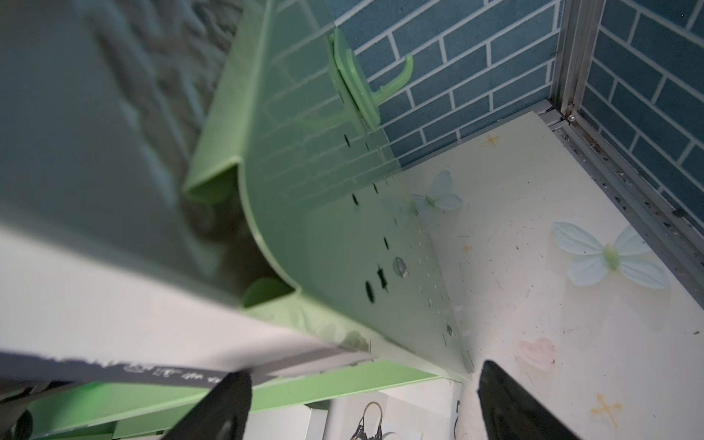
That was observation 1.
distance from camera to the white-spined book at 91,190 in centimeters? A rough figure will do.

3 centimetres

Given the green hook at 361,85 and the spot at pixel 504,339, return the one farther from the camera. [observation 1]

The spot at pixel 504,339

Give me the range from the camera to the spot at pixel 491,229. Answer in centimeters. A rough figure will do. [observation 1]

38 centimetres

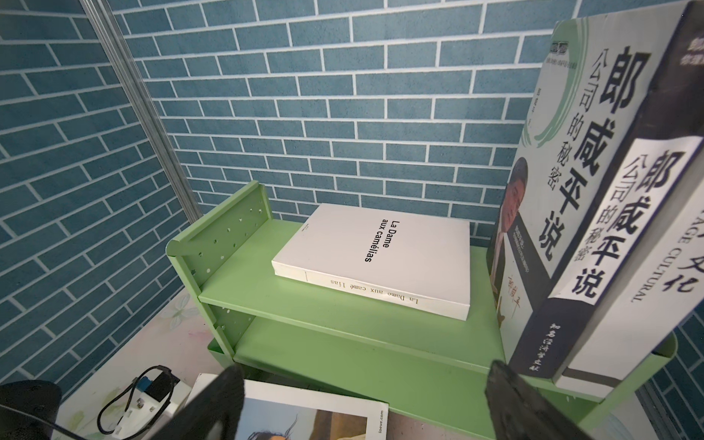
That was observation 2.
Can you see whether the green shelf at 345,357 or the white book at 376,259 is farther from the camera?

The green shelf

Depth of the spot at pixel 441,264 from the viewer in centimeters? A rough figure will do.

34 centimetres

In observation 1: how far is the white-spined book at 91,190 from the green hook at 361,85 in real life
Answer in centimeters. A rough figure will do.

14 centimetres

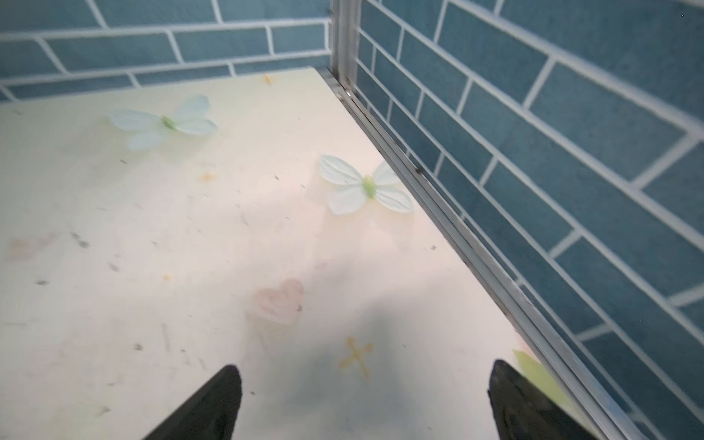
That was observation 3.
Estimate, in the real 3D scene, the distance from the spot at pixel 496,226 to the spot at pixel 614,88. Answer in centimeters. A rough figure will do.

14 centimetres

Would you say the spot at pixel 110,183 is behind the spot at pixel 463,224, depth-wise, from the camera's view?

No

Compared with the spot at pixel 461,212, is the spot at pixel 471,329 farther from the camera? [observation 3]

No

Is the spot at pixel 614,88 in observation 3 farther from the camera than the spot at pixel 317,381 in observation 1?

No

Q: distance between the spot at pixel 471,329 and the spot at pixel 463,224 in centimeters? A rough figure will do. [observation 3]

15 centimetres

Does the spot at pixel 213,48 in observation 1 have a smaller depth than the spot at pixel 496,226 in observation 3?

Yes

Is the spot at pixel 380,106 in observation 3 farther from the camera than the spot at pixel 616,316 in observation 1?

Yes

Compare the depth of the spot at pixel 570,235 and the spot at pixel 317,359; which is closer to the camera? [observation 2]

The spot at pixel 570,235

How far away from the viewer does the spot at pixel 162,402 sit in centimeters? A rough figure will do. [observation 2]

50 centimetres

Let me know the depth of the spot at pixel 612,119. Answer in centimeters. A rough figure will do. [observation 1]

38 centimetres

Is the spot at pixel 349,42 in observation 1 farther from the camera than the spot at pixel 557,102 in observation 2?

Yes

